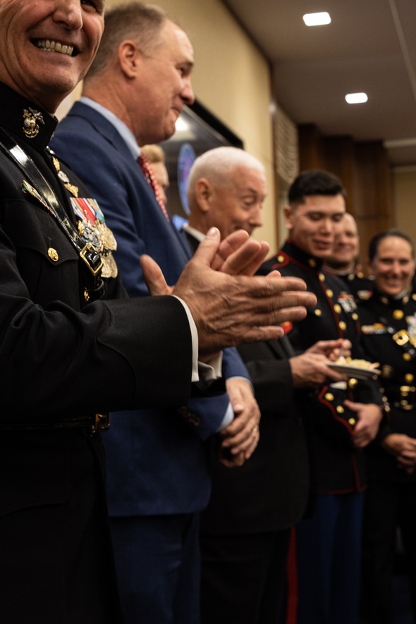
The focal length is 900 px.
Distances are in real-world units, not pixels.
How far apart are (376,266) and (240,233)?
2.33 meters

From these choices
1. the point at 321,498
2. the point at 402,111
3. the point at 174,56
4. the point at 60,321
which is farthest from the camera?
the point at 402,111

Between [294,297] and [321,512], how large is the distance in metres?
1.56

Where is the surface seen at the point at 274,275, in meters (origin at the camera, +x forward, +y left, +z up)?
(1.07, -0.08, 0.04)

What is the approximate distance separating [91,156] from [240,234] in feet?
1.73

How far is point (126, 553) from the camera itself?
1428 millimetres

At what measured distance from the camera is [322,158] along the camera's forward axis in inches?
327

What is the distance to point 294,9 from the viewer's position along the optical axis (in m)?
5.35

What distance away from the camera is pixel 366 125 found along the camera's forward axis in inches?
318

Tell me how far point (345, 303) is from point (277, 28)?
332 cm

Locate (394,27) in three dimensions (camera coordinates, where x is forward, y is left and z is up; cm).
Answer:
(571, -115, 175)

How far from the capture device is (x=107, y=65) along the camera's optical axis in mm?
1701

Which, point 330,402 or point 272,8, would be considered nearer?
point 330,402

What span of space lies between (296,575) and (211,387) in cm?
130

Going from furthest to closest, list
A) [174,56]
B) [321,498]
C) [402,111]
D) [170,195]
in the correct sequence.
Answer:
[402,111] → [170,195] → [321,498] → [174,56]

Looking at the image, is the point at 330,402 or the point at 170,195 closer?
the point at 330,402

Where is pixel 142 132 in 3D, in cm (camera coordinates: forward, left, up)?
(172, 13, 34)

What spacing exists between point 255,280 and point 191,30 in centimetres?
363

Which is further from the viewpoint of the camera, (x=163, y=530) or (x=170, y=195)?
(x=170, y=195)

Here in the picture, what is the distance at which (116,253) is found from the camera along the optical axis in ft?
4.80

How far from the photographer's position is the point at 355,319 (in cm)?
281

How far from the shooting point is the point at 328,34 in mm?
5779

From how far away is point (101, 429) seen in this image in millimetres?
1130
